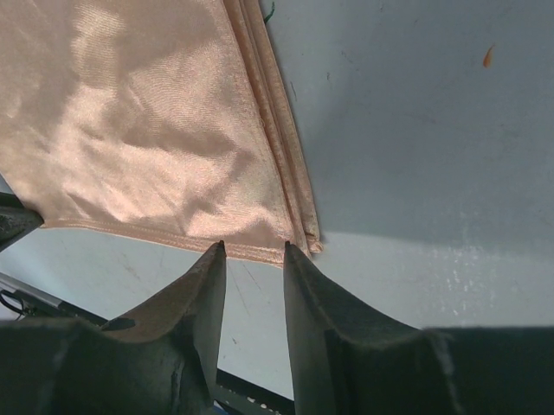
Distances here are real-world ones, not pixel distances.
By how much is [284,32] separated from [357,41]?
0.023 meters

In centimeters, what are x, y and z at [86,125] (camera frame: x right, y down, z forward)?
(-9.8, -4.2, 18.6)

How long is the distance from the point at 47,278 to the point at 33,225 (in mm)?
202

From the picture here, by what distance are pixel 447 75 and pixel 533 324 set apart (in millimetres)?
90

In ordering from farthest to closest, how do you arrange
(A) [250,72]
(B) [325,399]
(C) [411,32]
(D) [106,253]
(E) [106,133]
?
(D) [106,253]
(E) [106,133]
(A) [250,72]
(C) [411,32]
(B) [325,399]

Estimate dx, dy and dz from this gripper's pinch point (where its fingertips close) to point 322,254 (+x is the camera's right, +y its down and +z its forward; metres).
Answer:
(0.029, 0.003, 0.013)

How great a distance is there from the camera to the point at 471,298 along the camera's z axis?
5.33 inches

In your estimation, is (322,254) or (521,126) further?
(322,254)

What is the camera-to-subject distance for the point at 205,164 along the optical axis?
15.9 cm

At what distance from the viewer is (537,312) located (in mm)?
125

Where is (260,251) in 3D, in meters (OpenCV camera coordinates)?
(-0.008, 0.020, 0.175)

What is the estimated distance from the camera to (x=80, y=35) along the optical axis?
0.150m

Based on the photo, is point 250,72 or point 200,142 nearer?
point 250,72

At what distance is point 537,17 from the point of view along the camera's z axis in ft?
0.268

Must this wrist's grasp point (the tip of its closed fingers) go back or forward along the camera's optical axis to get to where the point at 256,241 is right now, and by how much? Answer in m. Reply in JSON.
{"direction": "forward", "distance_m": 0.022}

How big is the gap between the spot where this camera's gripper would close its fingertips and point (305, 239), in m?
0.023

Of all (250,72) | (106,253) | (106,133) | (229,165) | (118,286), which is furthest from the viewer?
(118,286)

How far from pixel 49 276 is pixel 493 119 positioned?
1.564ft

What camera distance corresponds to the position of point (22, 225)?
0.278 meters

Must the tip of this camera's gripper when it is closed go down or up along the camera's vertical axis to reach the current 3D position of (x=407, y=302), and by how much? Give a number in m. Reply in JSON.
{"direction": "down", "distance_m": 0.021}

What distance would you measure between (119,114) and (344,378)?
0.517ft

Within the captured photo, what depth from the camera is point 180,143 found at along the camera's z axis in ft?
0.520

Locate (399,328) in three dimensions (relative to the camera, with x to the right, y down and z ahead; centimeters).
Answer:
(2.3, 2.3, 7.1)

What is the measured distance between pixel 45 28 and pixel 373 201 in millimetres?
160

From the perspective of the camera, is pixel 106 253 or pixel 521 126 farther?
pixel 106 253

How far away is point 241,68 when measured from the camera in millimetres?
121

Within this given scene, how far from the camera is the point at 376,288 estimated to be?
15.7 cm
